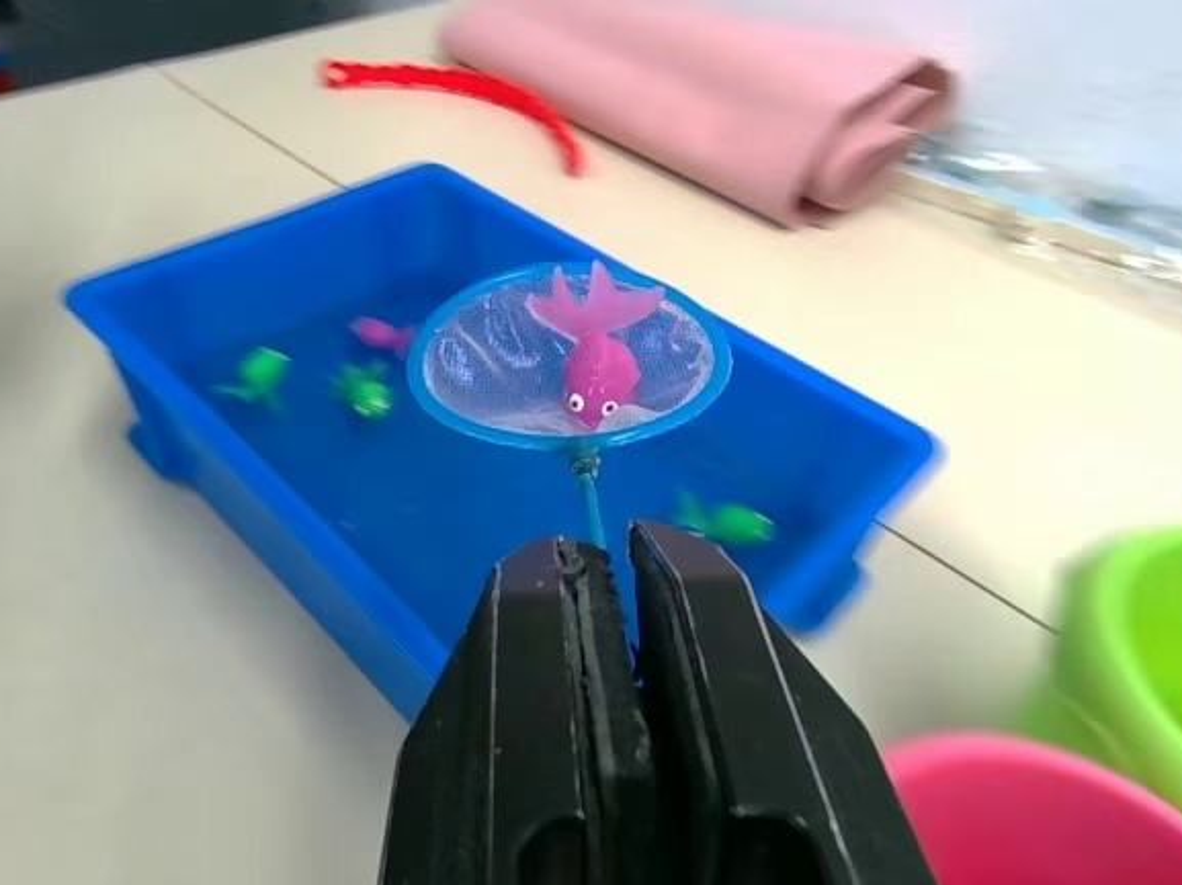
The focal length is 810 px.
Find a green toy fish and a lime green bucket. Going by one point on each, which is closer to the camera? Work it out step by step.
Green toy fish: pixel (263, 369), depth ≈ 36.6 cm
Lime green bucket: pixel (1156, 738), depth ≈ 20.8 cm
Comparison: 20.8 < 36.6
Closer: lime green bucket
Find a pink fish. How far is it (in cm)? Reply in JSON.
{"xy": [601, 363], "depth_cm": 19.2}
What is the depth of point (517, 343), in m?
0.20
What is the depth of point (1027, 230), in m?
0.58
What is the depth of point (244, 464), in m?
0.28
